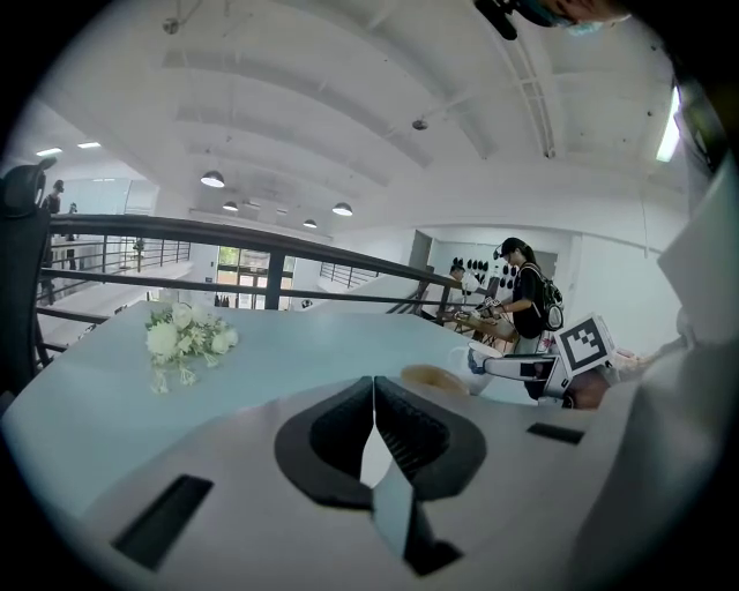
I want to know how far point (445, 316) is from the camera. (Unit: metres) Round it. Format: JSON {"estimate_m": 1.31}
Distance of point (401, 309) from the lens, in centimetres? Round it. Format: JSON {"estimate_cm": 327}
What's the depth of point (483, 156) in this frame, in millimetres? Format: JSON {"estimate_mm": 2303}
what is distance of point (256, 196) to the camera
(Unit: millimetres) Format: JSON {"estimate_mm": 4346}
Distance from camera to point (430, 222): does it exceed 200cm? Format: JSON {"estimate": true}
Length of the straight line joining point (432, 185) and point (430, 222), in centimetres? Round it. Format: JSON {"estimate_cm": 85}
